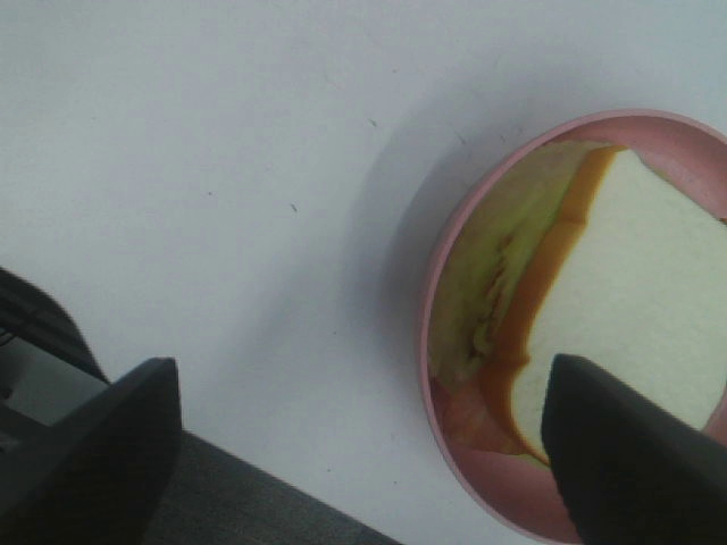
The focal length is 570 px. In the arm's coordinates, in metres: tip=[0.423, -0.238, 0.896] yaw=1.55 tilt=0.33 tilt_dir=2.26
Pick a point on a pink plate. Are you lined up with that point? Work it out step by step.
Pink plate: at (518, 491)
Going straight down, the gripper lands at: (275, 271)
Offset right in the picture ≈ 0.116 m
Offset up in the picture ≈ -0.113 m
Picture right, in the arm's axes = (cos(yaw), sin(yaw)) = (cos(1.55), sin(1.55)) = (0.021, 1.000)
Picture up, in the arm's axes = (-sin(yaw), cos(yaw)) = (-1.000, 0.021)
Move = offset right × picture right + offset up × picture up = 0.116 × (0.021, 1.000) + (-0.113) × (-1.000, 0.021) = (0.115, 0.114) m
Goal = tip + move = (0.423, -0.238) + (0.115, 0.114) = (0.538, -0.124) m
Length of the move = √(0.115² + 0.114²) = 0.162 m
Lined up (within 0.02 m)? 0.162 ≥ 0.02, so no
